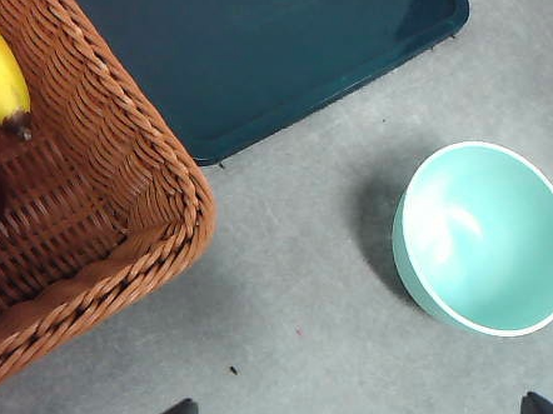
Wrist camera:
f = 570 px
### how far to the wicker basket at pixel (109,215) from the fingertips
9.1 inches

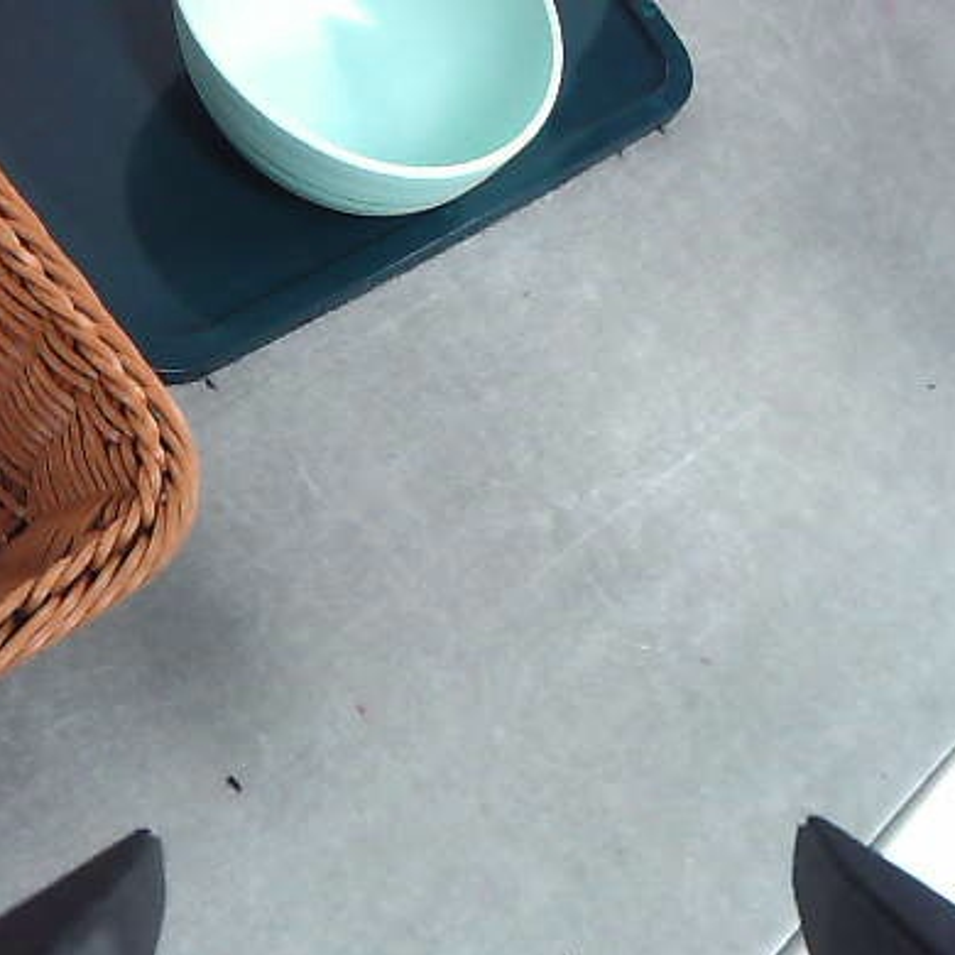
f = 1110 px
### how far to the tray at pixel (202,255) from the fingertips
10.9 inches

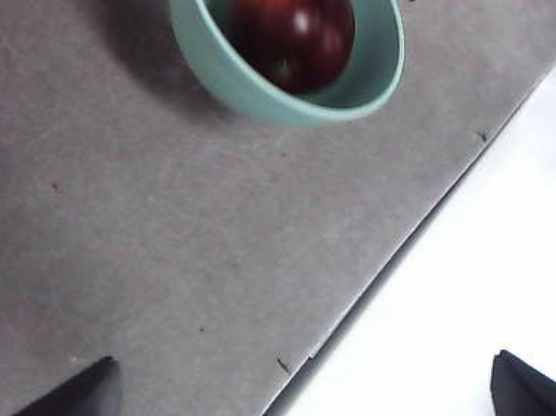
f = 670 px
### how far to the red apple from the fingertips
9.1 inches

